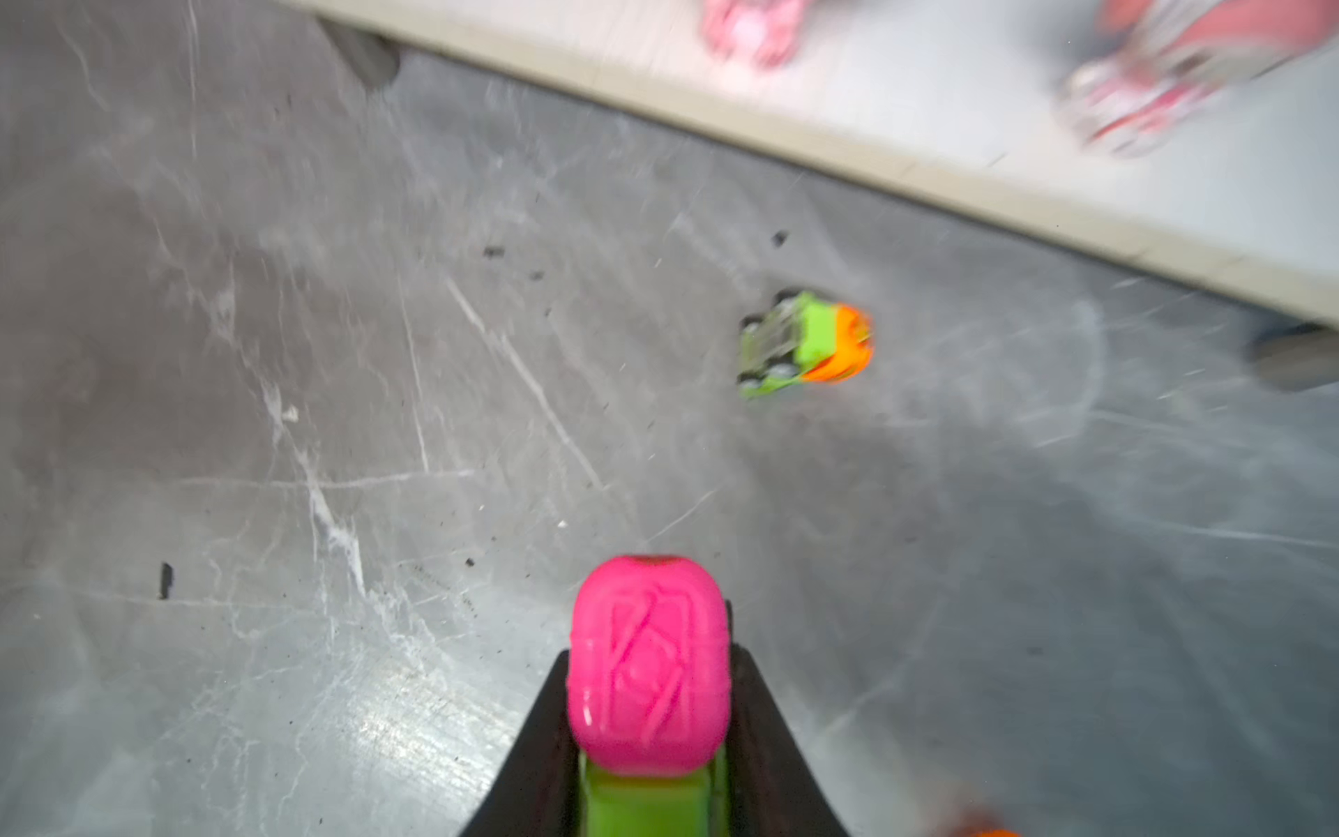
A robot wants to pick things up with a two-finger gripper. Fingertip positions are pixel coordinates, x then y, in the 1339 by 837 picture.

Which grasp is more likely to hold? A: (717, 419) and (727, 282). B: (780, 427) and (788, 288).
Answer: B

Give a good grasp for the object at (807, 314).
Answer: [[787, 441], [801, 279]]

